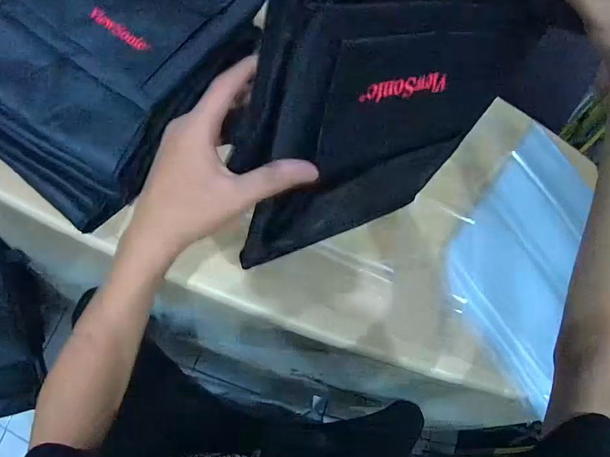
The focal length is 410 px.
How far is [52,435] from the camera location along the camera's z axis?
0.25 m

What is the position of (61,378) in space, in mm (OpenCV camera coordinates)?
(-176, 120, 253)

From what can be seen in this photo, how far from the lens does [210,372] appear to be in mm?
1040

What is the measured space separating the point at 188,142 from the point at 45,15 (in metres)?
0.32

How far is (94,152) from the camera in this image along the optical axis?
1.167 ft

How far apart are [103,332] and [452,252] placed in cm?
42.3

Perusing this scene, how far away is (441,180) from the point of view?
1.903 ft

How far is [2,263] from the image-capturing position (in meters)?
0.59

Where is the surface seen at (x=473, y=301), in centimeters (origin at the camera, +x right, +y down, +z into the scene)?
(22.2, 9.5, 49.0)

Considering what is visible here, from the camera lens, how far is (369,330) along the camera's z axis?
44.5 cm

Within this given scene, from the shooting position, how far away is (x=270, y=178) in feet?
0.81

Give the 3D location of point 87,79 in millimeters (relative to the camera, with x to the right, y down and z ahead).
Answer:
(-223, -157, 360)

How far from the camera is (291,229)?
13.44 inches

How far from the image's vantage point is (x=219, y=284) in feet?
1.35
